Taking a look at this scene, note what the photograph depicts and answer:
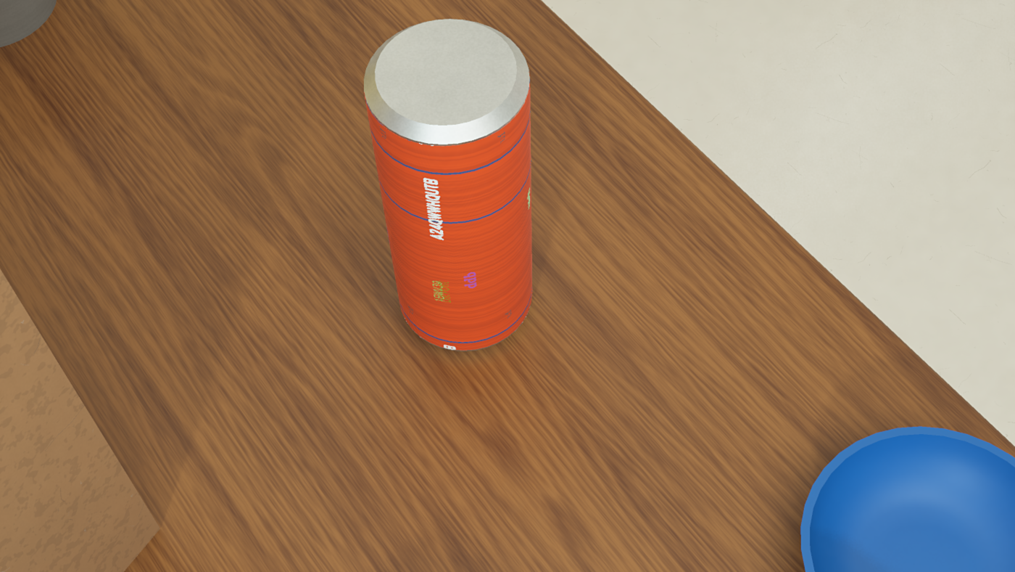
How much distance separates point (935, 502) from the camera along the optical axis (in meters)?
0.471

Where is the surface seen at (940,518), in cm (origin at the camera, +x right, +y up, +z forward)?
(15.4, -8.3, 46.9)

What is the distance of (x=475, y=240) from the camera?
0.450m

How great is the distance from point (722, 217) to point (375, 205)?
146 millimetres

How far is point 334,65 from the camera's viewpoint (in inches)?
23.59

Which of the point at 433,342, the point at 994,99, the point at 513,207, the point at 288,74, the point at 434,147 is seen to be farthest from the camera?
the point at 994,99

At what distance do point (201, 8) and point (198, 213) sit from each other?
121 mm

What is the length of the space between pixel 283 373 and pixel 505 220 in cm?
12.0

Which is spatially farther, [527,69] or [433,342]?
[433,342]

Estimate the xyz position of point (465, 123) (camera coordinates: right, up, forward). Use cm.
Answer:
(-1.3, 5.0, 40.5)

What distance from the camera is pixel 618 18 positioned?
1.839 metres

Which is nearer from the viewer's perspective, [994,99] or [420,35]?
[420,35]

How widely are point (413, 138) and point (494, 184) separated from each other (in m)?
0.036

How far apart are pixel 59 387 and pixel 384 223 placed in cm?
19.3

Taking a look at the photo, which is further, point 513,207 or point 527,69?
point 513,207

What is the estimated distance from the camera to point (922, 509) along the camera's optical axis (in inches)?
18.54

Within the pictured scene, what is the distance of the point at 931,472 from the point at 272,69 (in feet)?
1.090

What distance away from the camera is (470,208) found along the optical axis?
0.434m

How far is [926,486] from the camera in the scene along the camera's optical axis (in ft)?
1.550

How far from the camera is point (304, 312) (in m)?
0.527

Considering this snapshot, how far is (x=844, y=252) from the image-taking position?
1.615m

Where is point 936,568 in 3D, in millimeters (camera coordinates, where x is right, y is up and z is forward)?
(149, -98, 459)

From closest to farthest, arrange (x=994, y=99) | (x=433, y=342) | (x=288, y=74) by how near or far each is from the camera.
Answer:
(x=433, y=342) → (x=288, y=74) → (x=994, y=99)
